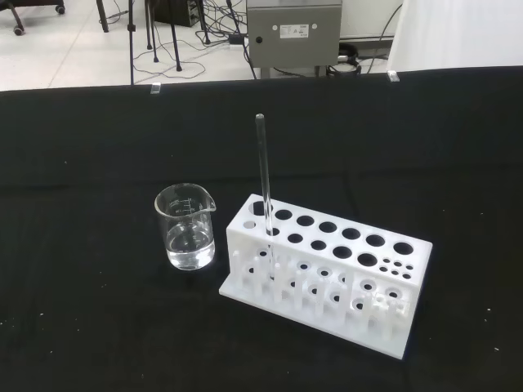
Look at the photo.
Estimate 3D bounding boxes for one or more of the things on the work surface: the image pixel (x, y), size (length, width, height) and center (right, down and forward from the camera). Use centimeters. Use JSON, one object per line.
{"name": "white test tube rack", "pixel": [359, 283], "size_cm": [22.5, 9.6, 9.1], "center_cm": [7.1, 9.0, 59.4]}
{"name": "glass beaker", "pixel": [183, 211], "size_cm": [6.9, 6.7, 10.0], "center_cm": [-9.5, 4.2, 65.1]}

